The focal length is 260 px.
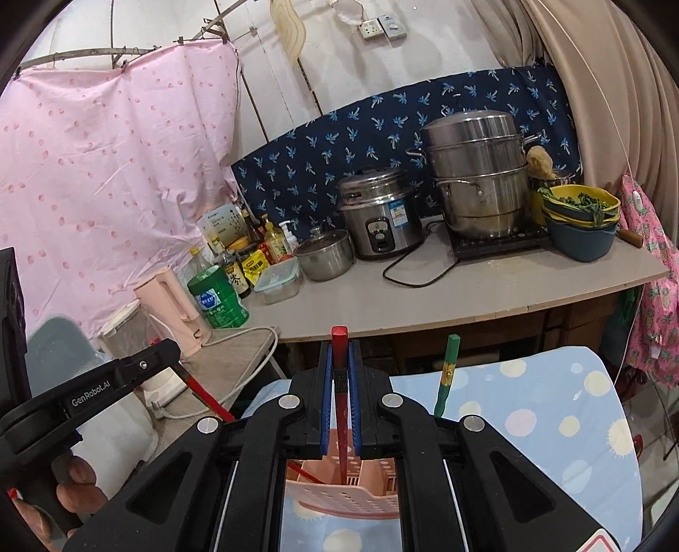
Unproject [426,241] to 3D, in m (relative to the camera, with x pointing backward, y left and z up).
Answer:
(-0.834, -0.281, 0.146)

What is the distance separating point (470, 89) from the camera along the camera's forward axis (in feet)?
2.13

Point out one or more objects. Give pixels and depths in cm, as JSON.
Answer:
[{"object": "green chopstick", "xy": [447, 374], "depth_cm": 17.1}]

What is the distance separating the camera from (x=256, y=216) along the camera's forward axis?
1136 millimetres

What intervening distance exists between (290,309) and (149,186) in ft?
2.15

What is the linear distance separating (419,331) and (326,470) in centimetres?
41.2

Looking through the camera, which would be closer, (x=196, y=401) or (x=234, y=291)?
(x=196, y=401)

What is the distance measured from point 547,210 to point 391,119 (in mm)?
609

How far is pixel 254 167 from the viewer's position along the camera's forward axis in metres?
1.03

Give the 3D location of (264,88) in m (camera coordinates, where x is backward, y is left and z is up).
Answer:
(-0.910, 0.348, 0.895)

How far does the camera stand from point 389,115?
2.577ft

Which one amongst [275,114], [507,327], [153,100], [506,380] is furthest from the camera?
[275,114]

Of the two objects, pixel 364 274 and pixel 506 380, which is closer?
pixel 506 380

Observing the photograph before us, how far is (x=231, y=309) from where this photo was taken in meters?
0.72

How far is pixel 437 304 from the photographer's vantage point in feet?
1.74

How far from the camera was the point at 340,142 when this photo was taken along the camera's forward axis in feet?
2.92

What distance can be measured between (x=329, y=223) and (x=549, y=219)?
2.826 ft

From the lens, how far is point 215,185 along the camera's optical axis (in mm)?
974
